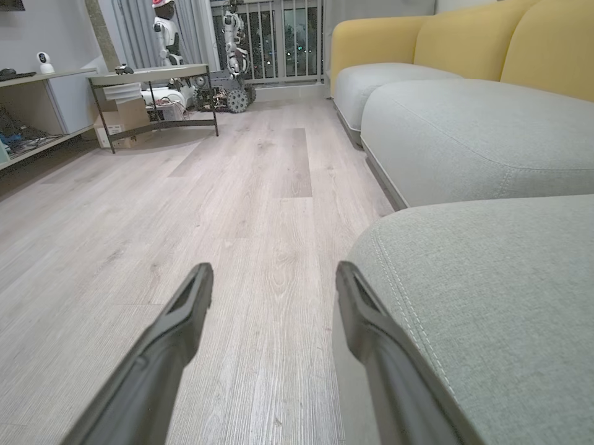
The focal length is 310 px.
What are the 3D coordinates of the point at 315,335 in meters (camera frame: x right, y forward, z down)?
(0.039, 0.669, 0.245)

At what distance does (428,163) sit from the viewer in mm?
786

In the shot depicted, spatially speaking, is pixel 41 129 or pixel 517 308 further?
pixel 41 129

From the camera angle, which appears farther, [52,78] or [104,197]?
[52,78]

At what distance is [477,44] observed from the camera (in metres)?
1.593

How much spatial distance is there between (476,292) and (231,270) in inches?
27.24

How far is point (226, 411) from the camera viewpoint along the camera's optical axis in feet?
1.737

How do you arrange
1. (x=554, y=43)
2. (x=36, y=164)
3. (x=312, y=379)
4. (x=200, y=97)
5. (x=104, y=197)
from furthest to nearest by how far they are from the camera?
1. (x=200, y=97)
2. (x=36, y=164)
3. (x=104, y=197)
4. (x=554, y=43)
5. (x=312, y=379)

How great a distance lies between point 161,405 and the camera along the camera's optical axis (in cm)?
7.1

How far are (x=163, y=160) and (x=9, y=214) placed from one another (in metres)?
0.795

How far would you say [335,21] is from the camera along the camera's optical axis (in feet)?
10.228

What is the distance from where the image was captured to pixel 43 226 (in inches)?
45.37

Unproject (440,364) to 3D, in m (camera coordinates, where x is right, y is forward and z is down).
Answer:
(0.101, 0.226, 0.101)

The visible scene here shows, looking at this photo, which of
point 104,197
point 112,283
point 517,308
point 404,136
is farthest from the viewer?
point 104,197

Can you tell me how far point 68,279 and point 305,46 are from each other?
3.485 meters

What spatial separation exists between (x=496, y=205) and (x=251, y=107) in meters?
3.119

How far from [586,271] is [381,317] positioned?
0.965 feet

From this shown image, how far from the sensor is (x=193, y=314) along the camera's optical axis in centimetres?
9.4

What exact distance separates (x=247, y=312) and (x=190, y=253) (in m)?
0.336

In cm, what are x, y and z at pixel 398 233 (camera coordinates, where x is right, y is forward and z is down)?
(12.1, 37.9, 1.4)

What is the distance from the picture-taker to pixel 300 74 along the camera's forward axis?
3.626 meters

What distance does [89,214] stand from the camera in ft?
4.010

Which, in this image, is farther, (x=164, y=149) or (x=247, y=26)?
(x=247, y=26)
